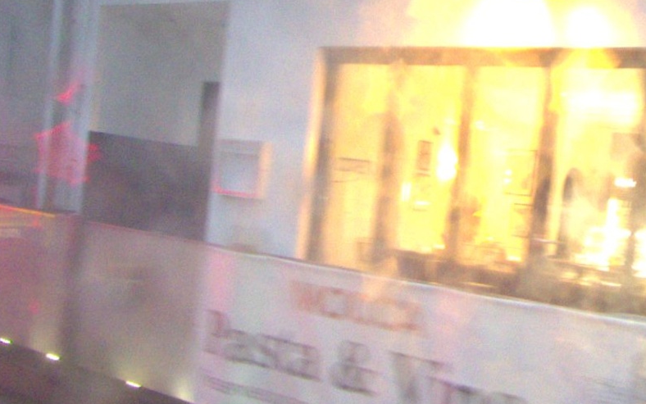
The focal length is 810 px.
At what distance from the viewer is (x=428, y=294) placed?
3.38 metres

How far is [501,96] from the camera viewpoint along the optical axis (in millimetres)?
10741

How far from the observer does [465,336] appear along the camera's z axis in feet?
10.5

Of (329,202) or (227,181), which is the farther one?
(227,181)

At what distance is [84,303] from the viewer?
5218 mm

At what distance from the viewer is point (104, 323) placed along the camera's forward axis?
16.8ft

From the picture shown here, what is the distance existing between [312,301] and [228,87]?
416 centimetres

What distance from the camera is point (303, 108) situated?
706cm

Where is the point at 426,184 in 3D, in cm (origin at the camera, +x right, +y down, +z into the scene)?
(125, -21, 965)

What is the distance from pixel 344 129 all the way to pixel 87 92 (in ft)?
10.3

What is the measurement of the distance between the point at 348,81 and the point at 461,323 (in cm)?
422

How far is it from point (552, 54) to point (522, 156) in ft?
25.0

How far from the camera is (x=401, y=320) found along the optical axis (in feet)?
11.4

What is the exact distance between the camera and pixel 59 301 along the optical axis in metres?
5.24

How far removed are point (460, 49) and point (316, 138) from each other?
5.07ft

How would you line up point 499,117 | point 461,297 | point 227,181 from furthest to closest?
1. point 499,117
2. point 227,181
3. point 461,297

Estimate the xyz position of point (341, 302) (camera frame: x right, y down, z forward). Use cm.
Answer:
(9, 44, 368)

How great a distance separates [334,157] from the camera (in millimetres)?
7001

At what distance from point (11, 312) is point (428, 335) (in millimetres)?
3227

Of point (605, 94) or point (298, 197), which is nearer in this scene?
point (298, 197)

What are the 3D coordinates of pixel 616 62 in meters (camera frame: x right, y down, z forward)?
(1.98, -0.93, 5.30)

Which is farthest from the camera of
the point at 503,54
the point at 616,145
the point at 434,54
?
the point at 616,145

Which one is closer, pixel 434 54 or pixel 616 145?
pixel 434 54
